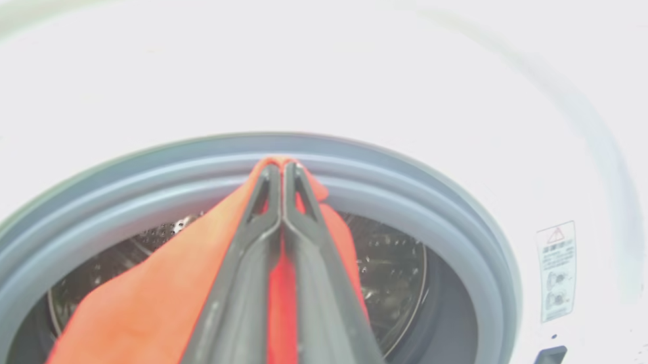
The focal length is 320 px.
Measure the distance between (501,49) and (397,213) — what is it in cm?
8.4

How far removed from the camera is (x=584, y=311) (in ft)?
0.739

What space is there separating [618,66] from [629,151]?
4.6cm

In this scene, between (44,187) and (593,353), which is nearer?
(44,187)

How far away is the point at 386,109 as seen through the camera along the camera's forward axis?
0.146 m

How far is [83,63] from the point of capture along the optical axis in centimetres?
10.9

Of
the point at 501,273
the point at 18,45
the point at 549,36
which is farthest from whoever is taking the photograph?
the point at 501,273

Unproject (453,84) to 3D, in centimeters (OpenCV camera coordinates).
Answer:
(5.7, -4.3, 14.5)

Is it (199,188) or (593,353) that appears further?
(593,353)

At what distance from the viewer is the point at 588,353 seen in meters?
0.240

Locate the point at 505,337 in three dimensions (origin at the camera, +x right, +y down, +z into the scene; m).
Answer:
(0.115, 0.099, 0.225)

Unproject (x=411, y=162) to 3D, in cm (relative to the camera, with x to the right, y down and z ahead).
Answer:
(4.1, -0.9, 16.0)

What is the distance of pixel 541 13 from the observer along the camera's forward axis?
5.11 inches

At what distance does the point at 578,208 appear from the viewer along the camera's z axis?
0.189 meters

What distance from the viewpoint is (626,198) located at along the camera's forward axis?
0.598 ft

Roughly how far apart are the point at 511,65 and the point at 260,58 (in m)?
0.108

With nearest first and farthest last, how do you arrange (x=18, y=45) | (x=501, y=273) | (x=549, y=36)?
1. (x=18, y=45)
2. (x=549, y=36)
3. (x=501, y=273)

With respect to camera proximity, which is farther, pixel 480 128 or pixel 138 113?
pixel 480 128

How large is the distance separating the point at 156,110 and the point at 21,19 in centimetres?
5.4

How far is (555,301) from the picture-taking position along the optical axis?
21.7cm

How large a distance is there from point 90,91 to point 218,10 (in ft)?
0.195

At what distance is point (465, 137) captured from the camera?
6.27 inches

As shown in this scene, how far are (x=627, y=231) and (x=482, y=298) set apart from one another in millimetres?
87
